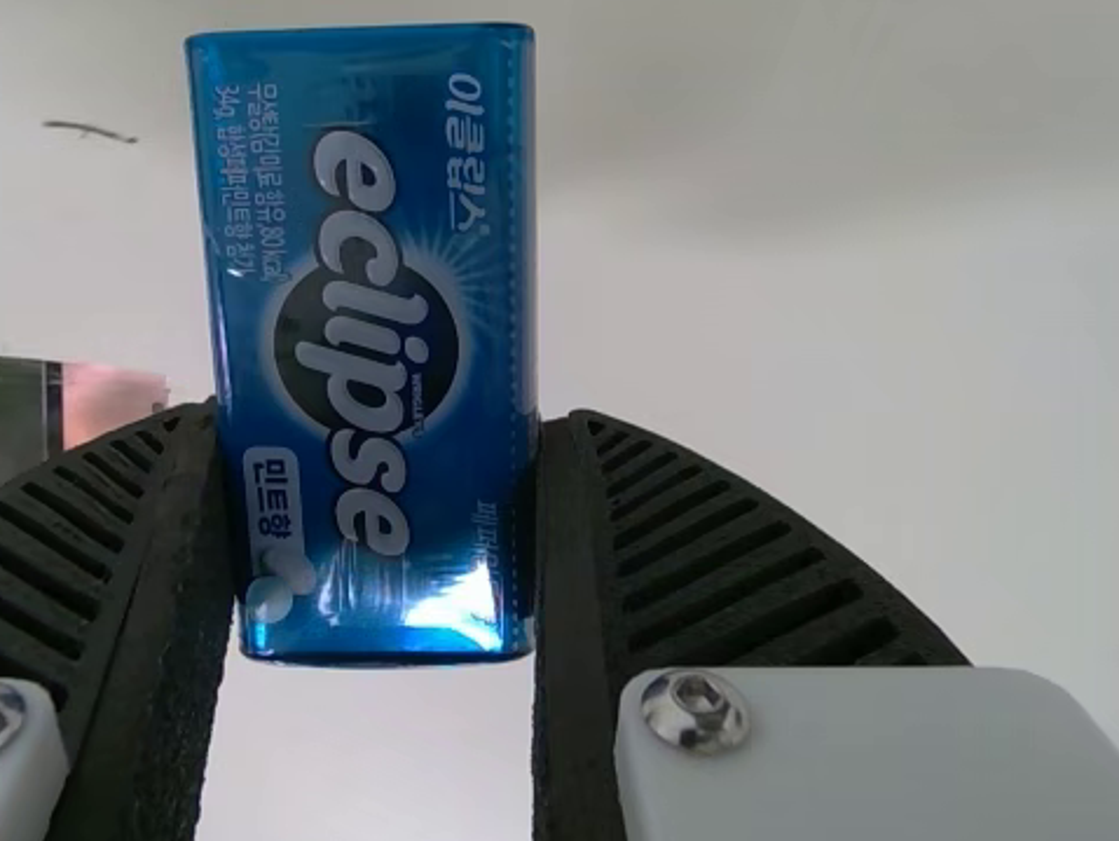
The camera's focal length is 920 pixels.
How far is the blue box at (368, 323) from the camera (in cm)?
10.3
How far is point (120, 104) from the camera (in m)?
0.210
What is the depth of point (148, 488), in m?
0.098
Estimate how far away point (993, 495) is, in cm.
20.2
